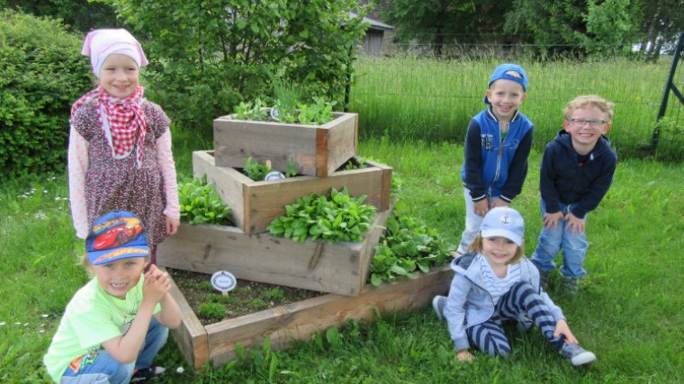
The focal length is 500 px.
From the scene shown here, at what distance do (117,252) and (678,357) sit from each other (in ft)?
9.63

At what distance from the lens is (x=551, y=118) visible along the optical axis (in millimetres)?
7242

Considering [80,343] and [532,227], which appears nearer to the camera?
[80,343]

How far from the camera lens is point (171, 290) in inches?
115

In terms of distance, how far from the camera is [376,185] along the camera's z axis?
346 cm

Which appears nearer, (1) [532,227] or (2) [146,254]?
(2) [146,254]

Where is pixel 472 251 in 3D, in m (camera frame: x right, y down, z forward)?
(0.80, 0.36, 3.06)

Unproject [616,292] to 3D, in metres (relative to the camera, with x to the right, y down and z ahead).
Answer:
(1.90, 0.70, 3.48)

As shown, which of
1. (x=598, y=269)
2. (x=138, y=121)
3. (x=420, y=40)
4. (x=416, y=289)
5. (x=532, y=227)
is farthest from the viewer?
(x=420, y=40)

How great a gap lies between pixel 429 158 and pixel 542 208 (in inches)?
115

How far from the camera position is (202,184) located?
12.0 feet

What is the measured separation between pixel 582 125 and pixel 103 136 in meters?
2.80

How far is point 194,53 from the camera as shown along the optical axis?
18.5ft

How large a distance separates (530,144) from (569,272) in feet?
3.13

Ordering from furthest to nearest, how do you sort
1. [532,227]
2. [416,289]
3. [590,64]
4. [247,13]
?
[590,64], [247,13], [532,227], [416,289]

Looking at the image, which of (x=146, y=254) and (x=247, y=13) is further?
(x=247, y=13)

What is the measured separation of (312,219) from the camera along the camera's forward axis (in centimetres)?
298

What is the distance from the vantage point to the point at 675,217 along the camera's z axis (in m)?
4.86

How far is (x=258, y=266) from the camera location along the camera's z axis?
3.15 meters

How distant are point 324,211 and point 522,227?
113 centimetres

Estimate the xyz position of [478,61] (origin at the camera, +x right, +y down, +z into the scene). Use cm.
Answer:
(247, -236, 913)

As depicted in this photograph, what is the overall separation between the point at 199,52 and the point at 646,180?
17.8ft

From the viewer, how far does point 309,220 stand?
2955mm
